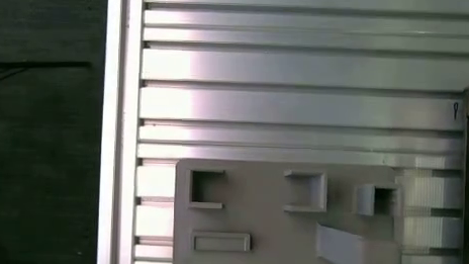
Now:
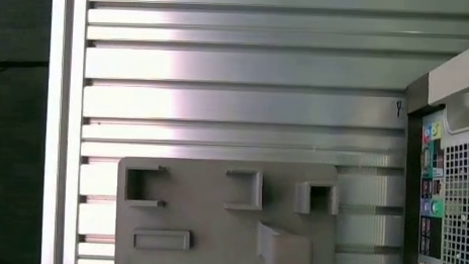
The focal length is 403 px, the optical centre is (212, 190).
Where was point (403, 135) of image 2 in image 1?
[462, 136]
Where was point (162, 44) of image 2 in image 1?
[218, 45]
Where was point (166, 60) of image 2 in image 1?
[223, 61]
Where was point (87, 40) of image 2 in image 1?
[143, 42]
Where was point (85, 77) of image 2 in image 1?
[141, 78]
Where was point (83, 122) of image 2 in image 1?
[139, 124]
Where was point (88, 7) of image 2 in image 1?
[144, 8]
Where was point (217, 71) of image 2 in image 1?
[274, 73]
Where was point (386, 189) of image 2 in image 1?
[442, 191]
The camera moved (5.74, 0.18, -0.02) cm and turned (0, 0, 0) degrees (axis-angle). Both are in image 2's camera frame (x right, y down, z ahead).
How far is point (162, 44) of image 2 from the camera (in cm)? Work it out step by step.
Match in image 1: (218, 45)
Lens distortion: small
Without the rotation = (218, 45) rotated by (0, 0, 0) degrees = (218, 45)
Parallax in x = 218 - 162 = 56 px
Pixels from centre = 218 - 212 = 6 px
Depth = (focal length × move right - pixels from centre × move ahead) / parallax = (403 × 5.74 - 6 × (-0.02)) / 56 = (2313.22 - (-0.12)) / 56 = 2313.34 / 56 = 41.3 cm
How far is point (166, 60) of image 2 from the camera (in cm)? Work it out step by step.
Match in image 1: (223, 61)
Lens distortion: small
Without the rotation = (223, 61) rotated by (0, 0, 0) degrees = (223, 61)
Parallax in x = 223 - 166 = 57 px
Pixels from centre = 223 - 212 = 11 px
Depth = (focal length × move right - pixels from centre × move ahead) / parallax = (403 × 5.74 - 11 × (-0.02)) / 57 = (2313.22 - (-0.22)) / 57 = 2313.44 / 57 = 40.6 cm
